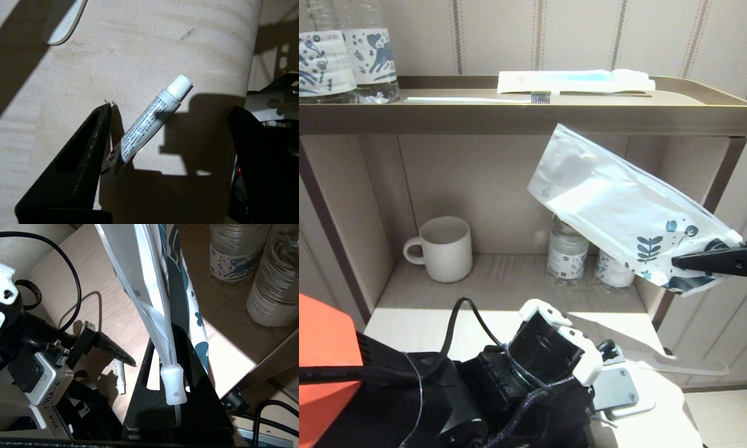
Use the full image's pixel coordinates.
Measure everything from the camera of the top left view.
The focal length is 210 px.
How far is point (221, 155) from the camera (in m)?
0.12
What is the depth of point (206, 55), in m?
0.12
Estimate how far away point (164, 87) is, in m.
0.13
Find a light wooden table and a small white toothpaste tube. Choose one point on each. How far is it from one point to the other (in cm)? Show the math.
Light wooden table: at (172, 42), depth ≈ 12.7 cm
Small white toothpaste tube: at (152, 122), depth ≈ 11.6 cm
Gap across the image ≈ 5.0 cm
Depth gap = 12.7 - 11.6 = 1.1 cm
Total distance = sqrt(gap across the image^2 + depth gap^2) = sqrt(5.0^2 + 1.1^2) = 5.1 cm
